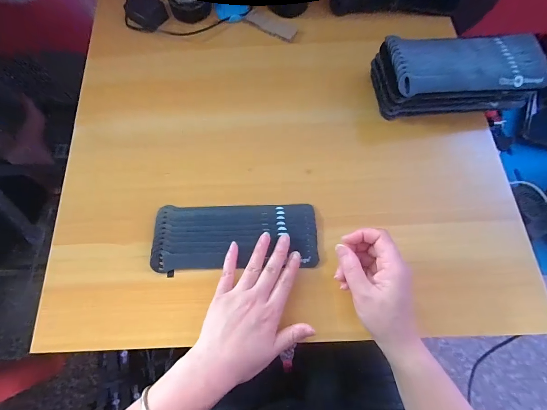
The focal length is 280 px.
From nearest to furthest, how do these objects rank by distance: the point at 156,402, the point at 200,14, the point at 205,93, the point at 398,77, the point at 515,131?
the point at 156,402 < the point at 398,77 < the point at 205,93 < the point at 200,14 < the point at 515,131

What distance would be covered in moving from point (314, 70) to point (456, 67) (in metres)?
0.206

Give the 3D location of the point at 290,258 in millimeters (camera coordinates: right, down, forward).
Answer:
(19, 63, 338)

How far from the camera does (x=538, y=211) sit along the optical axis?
18.24 inches

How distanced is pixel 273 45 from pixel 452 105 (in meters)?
0.300

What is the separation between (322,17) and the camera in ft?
1.656

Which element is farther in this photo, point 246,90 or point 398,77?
point 246,90

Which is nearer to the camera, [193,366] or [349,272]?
[193,366]

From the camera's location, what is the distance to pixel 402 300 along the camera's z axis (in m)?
0.282

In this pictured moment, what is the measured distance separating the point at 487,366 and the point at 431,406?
2.376 ft

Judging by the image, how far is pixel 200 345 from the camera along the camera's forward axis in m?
0.273

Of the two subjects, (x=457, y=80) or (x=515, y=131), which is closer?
(x=457, y=80)

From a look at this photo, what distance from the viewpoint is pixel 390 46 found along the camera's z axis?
14.99 inches

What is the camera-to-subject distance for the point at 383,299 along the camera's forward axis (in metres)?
0.282

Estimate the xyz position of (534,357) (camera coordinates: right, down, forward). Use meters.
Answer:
(0.699, 0.411, 0.807)

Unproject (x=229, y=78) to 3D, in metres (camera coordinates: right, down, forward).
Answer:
(-0.077, -0.215, 0.476)

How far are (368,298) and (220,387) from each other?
0.533ft

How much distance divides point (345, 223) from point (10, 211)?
30.35 inches

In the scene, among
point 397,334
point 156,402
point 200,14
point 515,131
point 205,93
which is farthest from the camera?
point 515,131

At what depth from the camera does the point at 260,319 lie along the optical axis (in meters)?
0.291

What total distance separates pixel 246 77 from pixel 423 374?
47.2cm

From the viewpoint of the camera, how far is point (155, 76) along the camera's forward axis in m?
0.441

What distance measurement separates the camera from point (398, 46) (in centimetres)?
38.2
